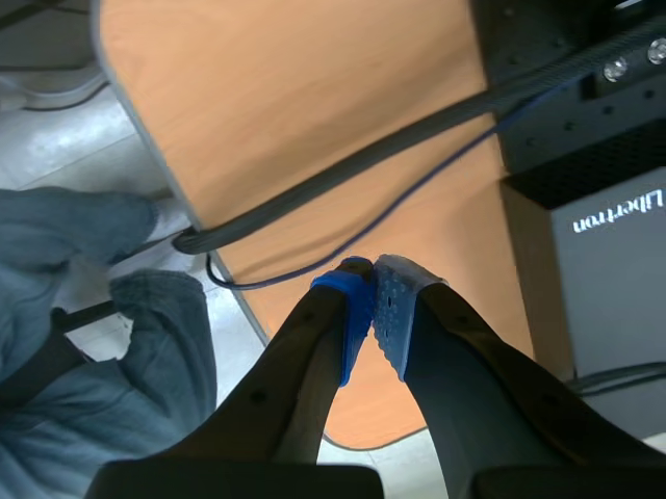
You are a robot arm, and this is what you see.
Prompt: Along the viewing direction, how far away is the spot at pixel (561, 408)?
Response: about 6.5cm

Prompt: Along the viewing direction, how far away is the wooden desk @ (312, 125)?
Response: about 29.3cm

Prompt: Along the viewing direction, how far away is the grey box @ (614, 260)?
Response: about 27.2cm

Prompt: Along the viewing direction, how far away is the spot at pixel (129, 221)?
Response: about 86.9cm

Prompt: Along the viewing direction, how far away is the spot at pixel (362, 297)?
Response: about 11.7cm

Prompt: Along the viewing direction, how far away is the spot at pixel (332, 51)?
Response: about 27.4cm

